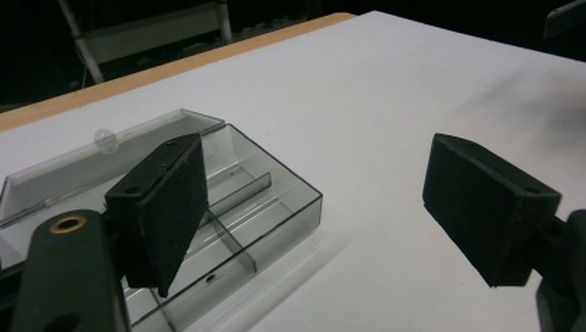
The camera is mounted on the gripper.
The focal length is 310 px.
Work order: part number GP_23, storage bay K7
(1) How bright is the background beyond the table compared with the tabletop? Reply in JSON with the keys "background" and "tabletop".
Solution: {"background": "dark", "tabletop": "brighter"}
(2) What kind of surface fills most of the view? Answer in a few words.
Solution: A white tabletop or covering
(3) How far away from the viewer does the box near (227,210) sit?
Solution: 25.9 centimeters.
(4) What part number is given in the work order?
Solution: The part number in the work order is GP_23.
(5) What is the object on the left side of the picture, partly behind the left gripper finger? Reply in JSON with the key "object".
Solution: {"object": "clear plastic compartment box"}
